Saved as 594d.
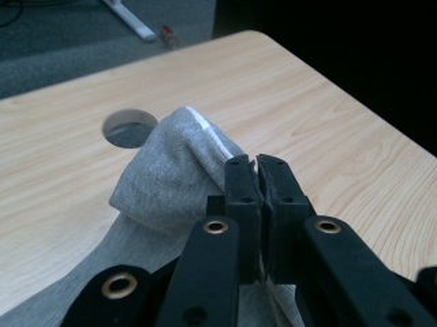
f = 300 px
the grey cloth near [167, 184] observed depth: 14.7 centimetres.
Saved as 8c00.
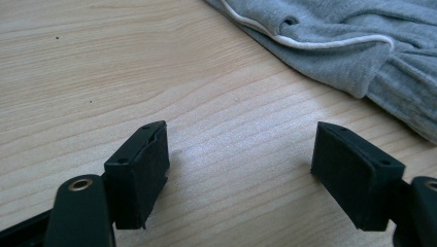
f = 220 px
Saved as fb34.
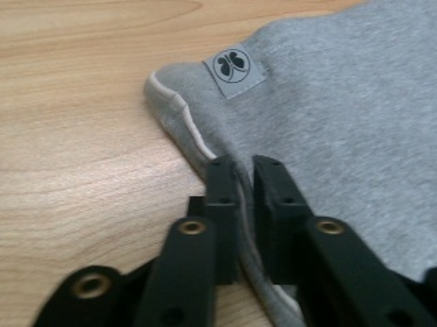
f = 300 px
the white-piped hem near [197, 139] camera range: 9.7 centimetres.
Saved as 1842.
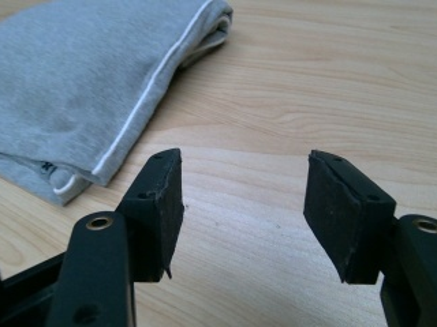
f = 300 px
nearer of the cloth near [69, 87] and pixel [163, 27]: The cloth near [69, 87].
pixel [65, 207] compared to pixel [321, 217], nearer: Pixel [321, 217].
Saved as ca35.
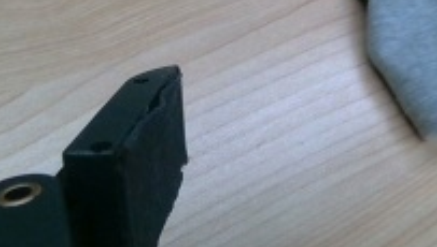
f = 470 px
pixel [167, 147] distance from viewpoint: 8.9 centimetres.
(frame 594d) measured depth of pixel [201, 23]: 166.0 centimetres.
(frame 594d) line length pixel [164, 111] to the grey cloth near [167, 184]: 15.7 centimetres.
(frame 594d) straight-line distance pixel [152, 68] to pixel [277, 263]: 29.1 centimetres.
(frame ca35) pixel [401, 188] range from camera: 15.8 centimetres.
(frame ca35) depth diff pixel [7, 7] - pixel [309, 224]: 3.8 centimetres.
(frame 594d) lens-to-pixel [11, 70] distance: 118.0 centimetres.
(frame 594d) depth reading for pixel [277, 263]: 8.2 centimetres.
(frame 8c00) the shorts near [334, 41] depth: 11.4 centimetres.
